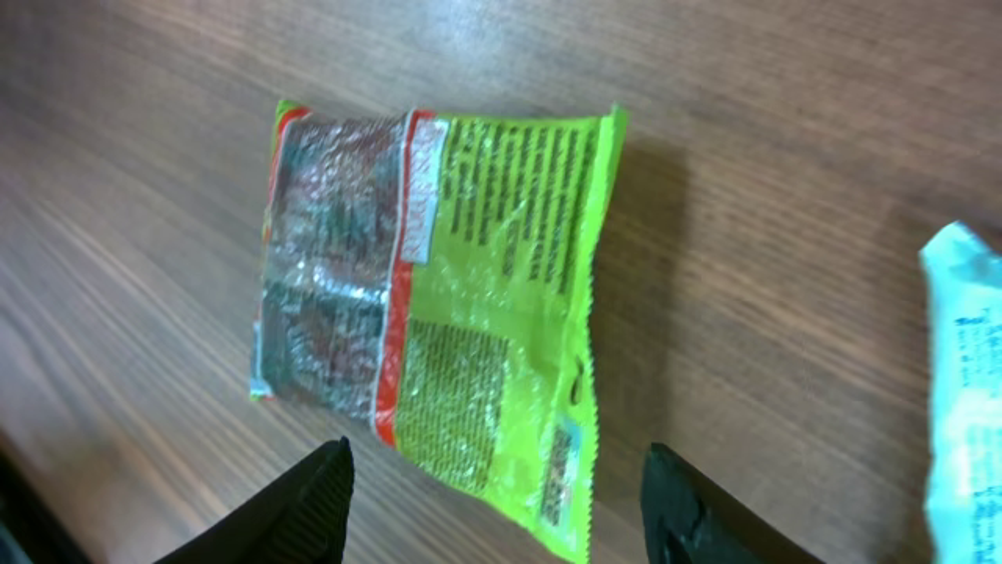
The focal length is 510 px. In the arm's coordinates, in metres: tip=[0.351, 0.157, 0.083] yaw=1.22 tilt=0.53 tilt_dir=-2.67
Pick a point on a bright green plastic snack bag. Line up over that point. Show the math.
Bright green plastic snack bag: at (436, 209)
Where the gripper would land: (584, 379)
Error right in the image ≈ -0.051 m
Error up in the image ≈ 0.053 m
Image right, in the arm's axes = (cos(yaw), sin(yaw)) = (cos(1.22), sin(1.22)) = (0.344, 0.939)
Image up, in the arm's axes = (-sin(yaw), cos(yaw)) = (-0.939, 0.344)
Move = error right · image right + error up · image up = -0.051 · (0.344, 0.939) + 0.053 · (-0.939, 0.344) = (-0.067, -0.030) m
New position = tip + move = (0.351, 0.157) + (-0.067, -0.030) = (0.284, 0.127) m
Length of the move = √((-0.067)² + (-0.030)²) = 0.073 m
Lined up before the move (within 0.02 m)? 0.073 ≥ 0.02, so no
